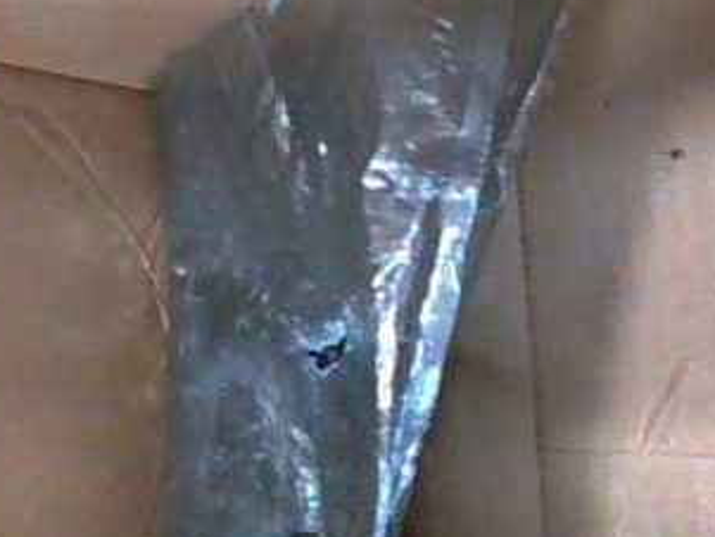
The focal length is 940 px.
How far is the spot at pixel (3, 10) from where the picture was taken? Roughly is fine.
The estimated depth of the spot at pixel (3, 10) from the camera is 0.22 m.
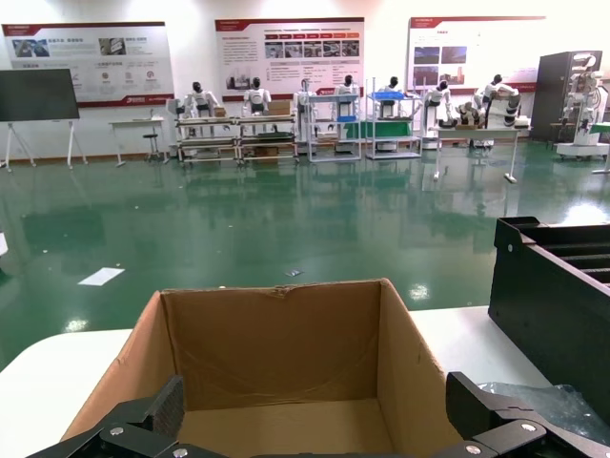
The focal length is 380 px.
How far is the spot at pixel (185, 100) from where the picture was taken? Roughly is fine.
The estimated depth of the spot at pixel (185, 100) from the camera is 6.24 m.
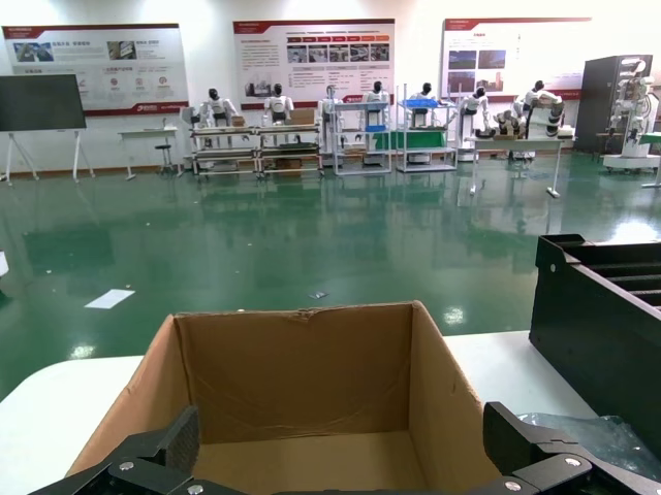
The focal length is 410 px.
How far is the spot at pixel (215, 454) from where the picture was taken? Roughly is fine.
The estimated depth of the spot at pixel (215, 454) from the camera is 0.42 m.
